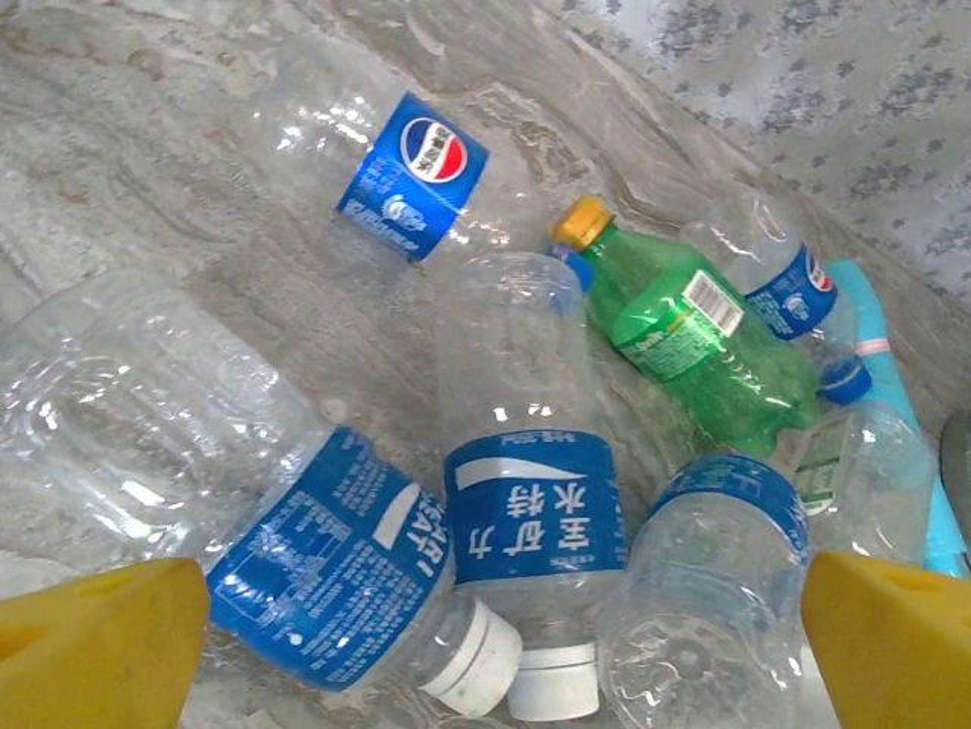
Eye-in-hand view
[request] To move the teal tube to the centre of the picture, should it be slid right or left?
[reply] left
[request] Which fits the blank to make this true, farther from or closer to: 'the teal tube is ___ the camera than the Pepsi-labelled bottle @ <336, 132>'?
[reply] farther from
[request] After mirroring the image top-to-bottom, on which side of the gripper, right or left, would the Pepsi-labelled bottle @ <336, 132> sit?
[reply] left
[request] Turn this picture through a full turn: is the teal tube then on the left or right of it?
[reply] right
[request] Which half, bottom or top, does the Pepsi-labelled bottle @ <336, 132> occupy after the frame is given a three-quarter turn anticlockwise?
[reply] top
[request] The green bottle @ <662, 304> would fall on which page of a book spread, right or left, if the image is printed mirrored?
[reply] left
